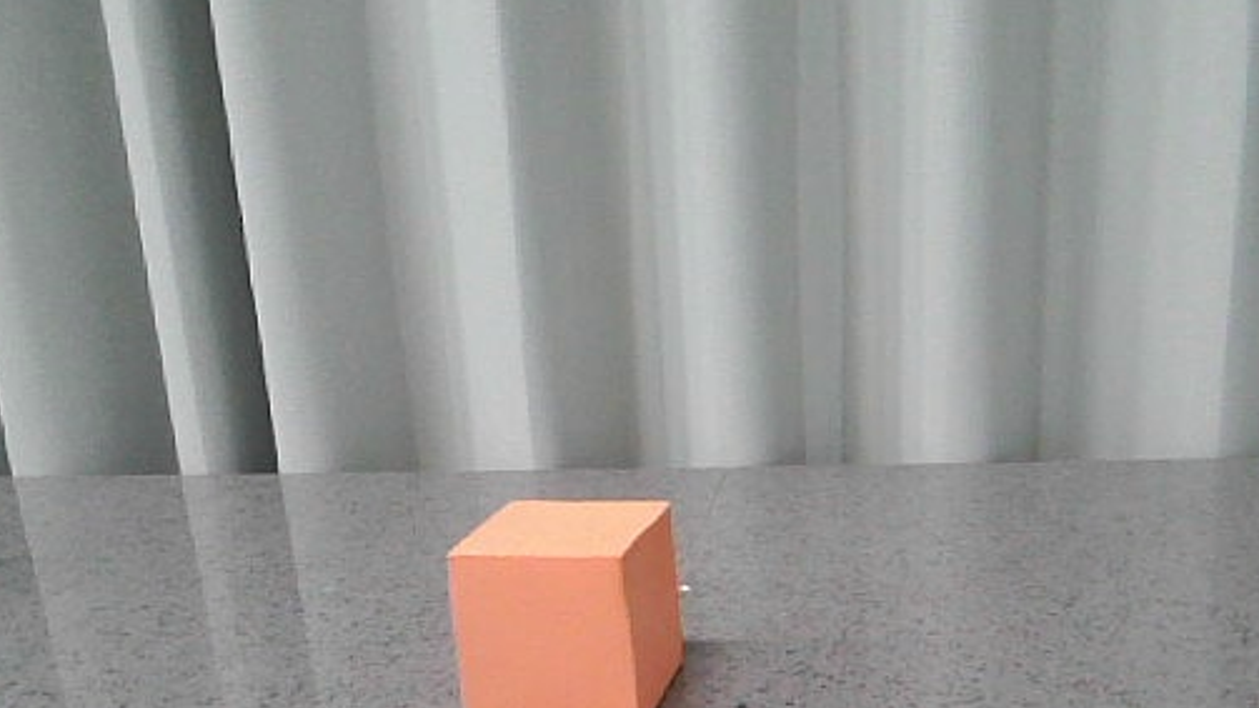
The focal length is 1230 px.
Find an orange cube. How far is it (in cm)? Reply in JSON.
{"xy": [566, 604], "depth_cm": 39.4}
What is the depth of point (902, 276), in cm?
67.5
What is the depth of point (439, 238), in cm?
72.3
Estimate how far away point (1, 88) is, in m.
0.723
